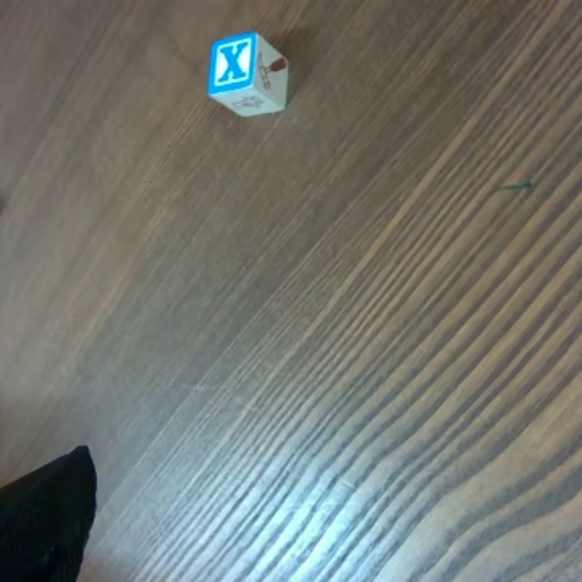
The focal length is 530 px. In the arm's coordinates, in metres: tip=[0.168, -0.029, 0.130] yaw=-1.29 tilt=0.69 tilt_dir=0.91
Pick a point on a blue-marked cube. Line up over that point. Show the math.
Blue-marked cube: at (246, 62)
Where the gripper would land: (495, 407)
Offset right in the image ≈ -0.112 m
Offset up in the image ≈ 0.167 m
Image right, in the arm's axes = (cos(yaw), sin(yaw)) = (cos(-1.29), sin(-1.29)) = (0.277, -0.961)
Image up, in the arm's axes = (-sin(yaw), cos(yaw)) = (0.961, 0.277)
Move = offset right × image right + offset up × image up = -0.112 × (0.277, -0.961) + 0.167 × (0.961, 0.277) = (0.129, 0.154) m
Goal = tip + move = (0.168, -0.029) + (0.129, 0.154) = (0.297, 0.125) m
Distance to move = √(0.129² + 0.154²) = 0.201 m
Lined up already (within 0.02 m)? 0.201 ≥ 0.02, so no
